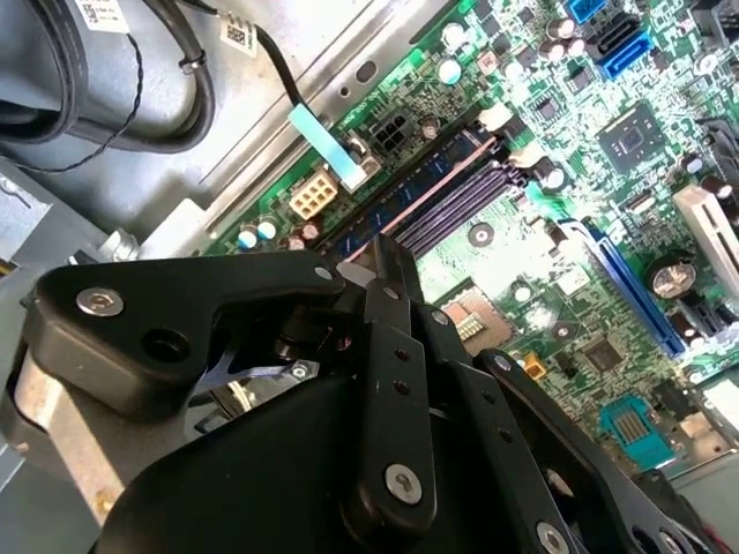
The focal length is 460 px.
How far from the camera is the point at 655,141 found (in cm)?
18.9

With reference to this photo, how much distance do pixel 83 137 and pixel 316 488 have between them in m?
0.18

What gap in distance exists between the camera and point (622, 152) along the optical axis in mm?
191

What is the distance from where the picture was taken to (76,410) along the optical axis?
63 mm

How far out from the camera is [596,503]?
3.32 inches

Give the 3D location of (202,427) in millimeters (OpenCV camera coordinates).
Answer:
(-102, 94, 281)

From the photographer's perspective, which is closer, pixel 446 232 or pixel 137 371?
pixel 137 371

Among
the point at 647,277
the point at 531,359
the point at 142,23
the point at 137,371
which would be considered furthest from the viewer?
the point at 531,359

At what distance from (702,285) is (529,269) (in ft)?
0.30

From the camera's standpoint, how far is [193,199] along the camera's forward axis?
211 millimetres

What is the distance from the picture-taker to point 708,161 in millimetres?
194

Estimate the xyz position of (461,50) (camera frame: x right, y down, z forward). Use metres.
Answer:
(0.035, -0.085, 0.170)

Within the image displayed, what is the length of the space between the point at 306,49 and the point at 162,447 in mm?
164

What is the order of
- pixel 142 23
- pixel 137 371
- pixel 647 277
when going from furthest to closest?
pixel 647 277, pixel 142 23, pixel 137 371

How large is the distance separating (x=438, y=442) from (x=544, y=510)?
0.82 inches

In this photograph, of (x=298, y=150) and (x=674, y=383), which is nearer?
(x=298, y=150)

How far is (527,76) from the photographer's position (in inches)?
6.90

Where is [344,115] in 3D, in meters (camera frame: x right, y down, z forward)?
(-0.009, -0.064, 0.182)

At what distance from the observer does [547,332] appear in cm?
23.9

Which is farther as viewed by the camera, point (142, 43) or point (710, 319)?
point (710, 319)

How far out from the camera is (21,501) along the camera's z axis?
0.21m

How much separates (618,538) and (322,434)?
0.05m

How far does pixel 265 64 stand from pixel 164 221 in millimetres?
82
